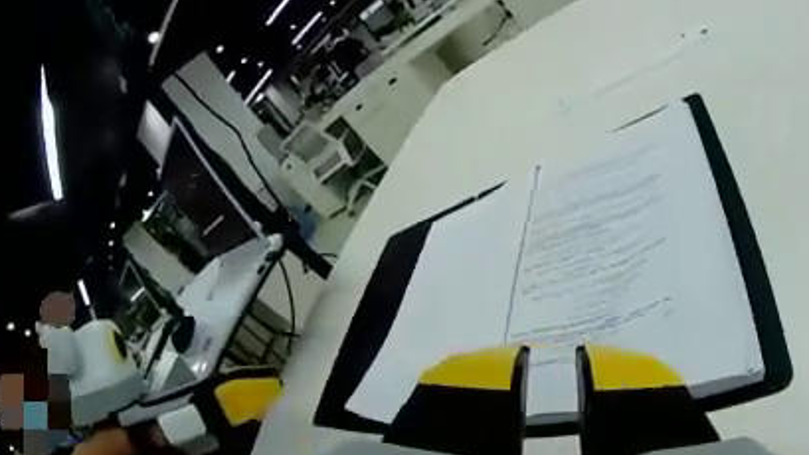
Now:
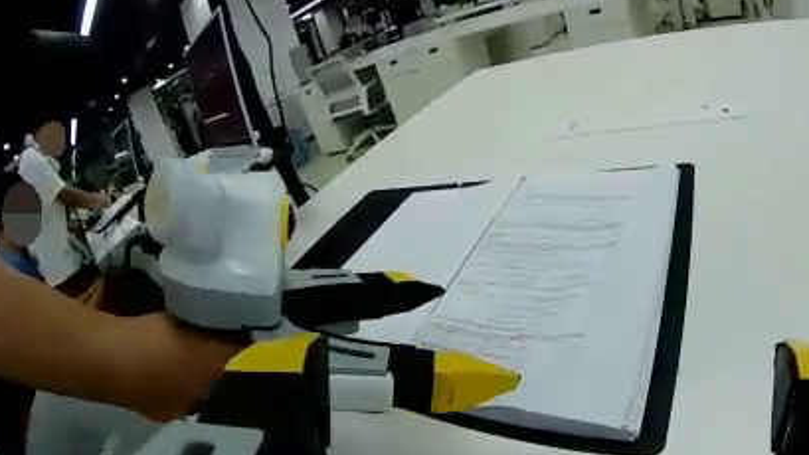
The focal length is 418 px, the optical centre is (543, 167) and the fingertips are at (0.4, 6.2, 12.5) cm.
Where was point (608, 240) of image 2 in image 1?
[649, 196]
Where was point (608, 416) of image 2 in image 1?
[731, 365]
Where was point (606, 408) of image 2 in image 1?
[727, 358]
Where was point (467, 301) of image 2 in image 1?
[539, 308]
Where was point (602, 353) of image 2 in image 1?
[696, 307]
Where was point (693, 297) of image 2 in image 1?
[757, 217]
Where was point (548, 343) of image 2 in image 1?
[639, 318]
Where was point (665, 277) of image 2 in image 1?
[722, 209]
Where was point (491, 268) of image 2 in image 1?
[547, 266]
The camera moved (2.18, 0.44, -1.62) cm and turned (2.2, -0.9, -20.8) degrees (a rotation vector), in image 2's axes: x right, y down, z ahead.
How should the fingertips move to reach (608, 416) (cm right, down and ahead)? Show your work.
Match in image 1: (731, 365)
Lens distortion: too large to triangulate
Depth by eye ≈ 20.3 cm
Right of the camera ≈ 3.7 cm
Down from the camera ≈ 14.0 cm
From the fingertips = (right, down, depth) − fingertips = (3.7, 14.0, 20.3) − (0.4, 6.2, 12.5) = (3.3, 7.8, 7.8) cm
Between the fingers? no
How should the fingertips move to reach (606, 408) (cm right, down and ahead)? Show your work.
Match in image 1: (727, 358)
Lens distortion: too large to triangulate
Depth by eye ≈ 20.7 cm
Right of the camera ≈ 3.6 cm
Down from the camera ≈ 13.7 cm
From the fingertips = (right, down, depth) − fingertips = (3.6, 13.7, 20.7) − (0.4, 6.2, 12.5) = (3.2, 7.5, 8.2) cm
Between the fingers? no
